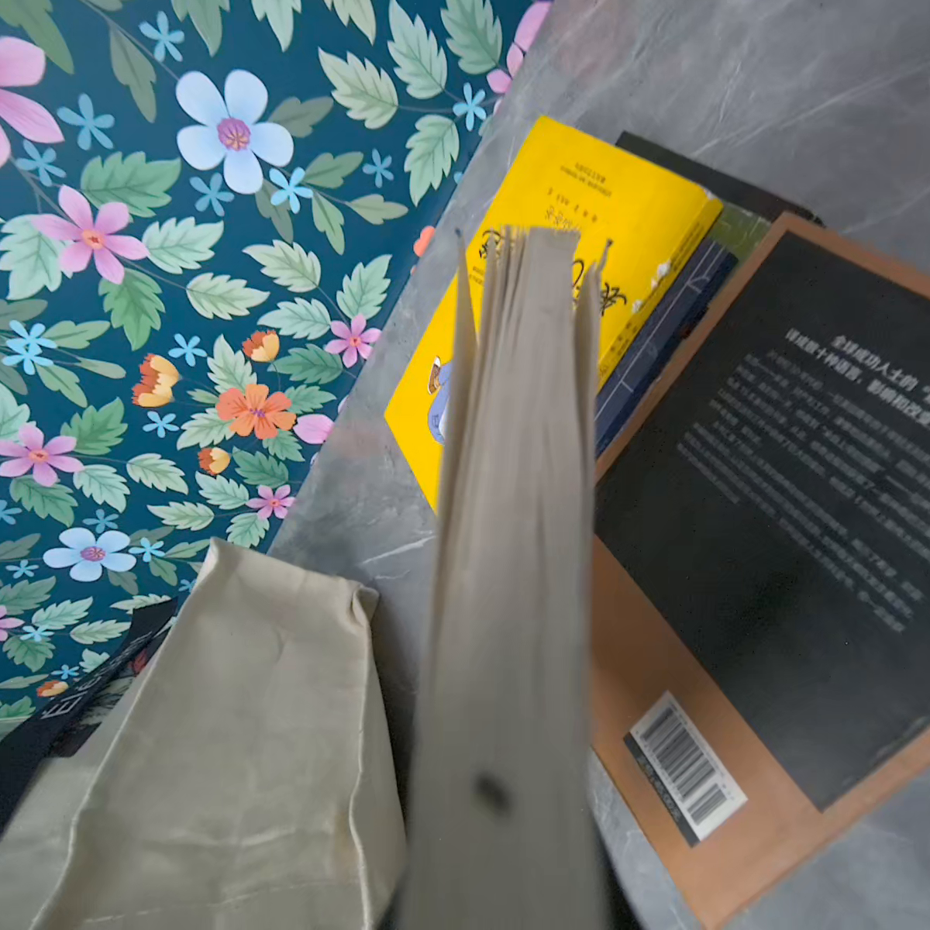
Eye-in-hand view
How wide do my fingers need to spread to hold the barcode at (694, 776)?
Approximately 0.023 m.
